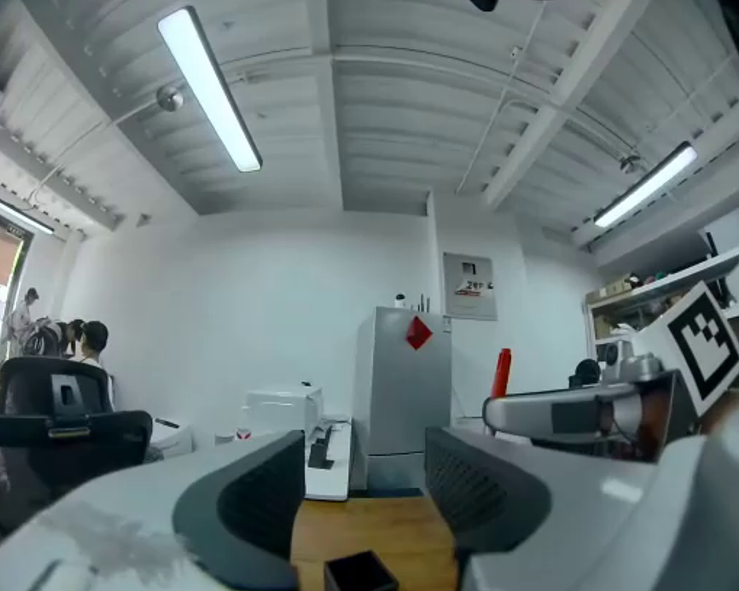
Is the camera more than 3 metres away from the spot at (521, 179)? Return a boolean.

False

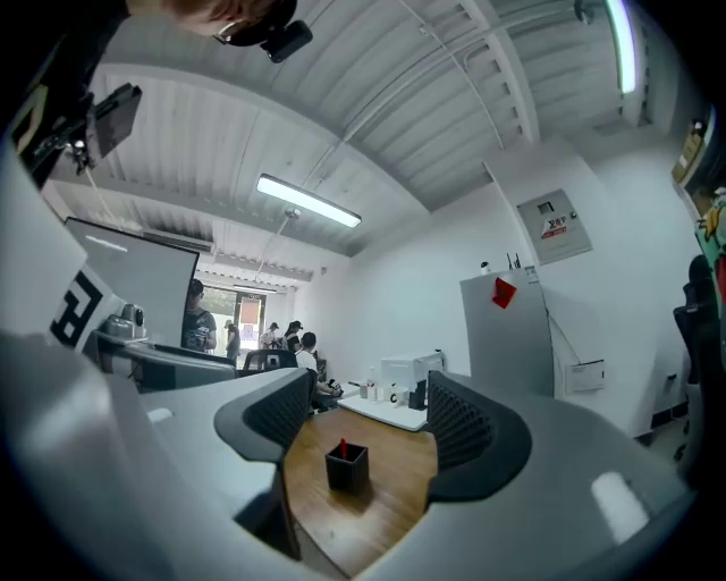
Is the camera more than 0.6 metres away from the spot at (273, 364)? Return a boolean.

True

